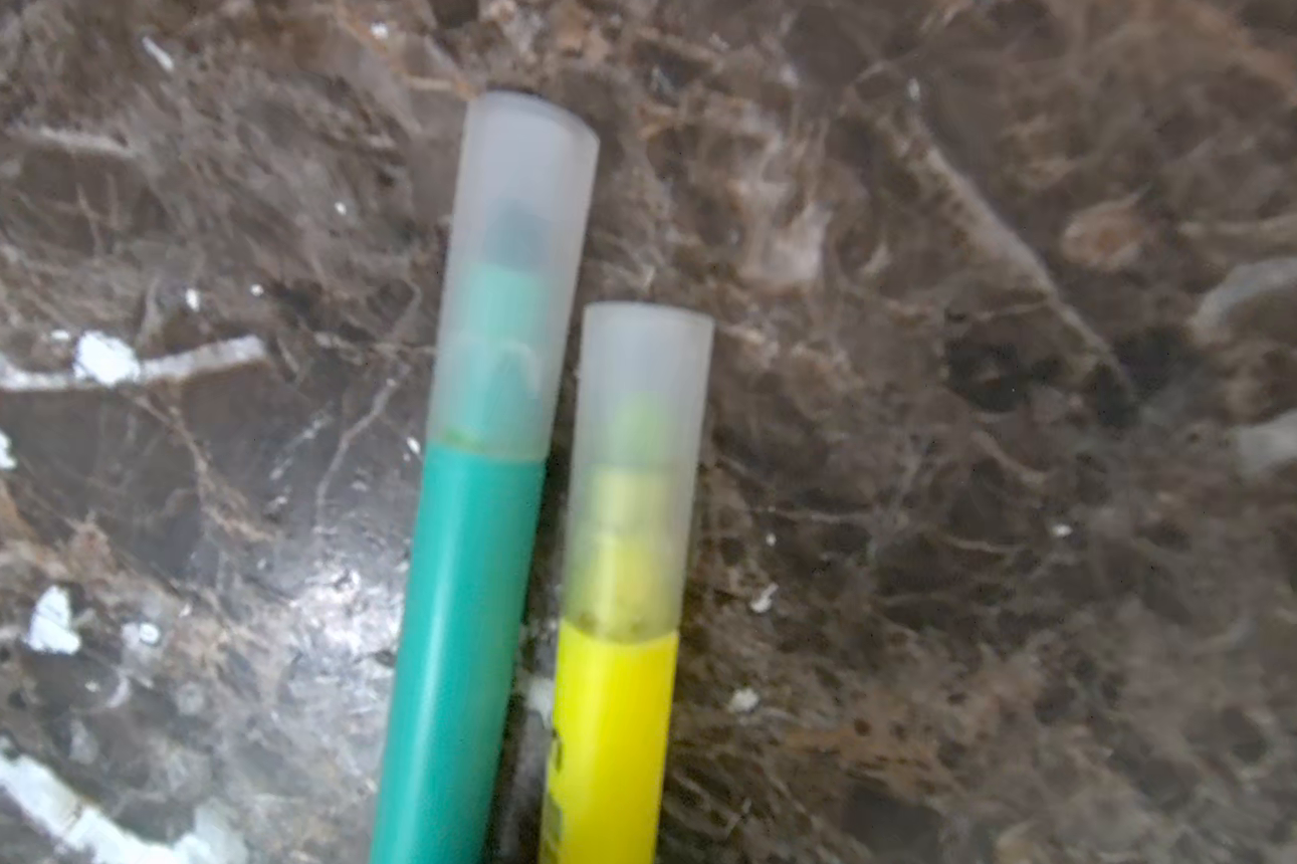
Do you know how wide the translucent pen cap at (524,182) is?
0.015 meters
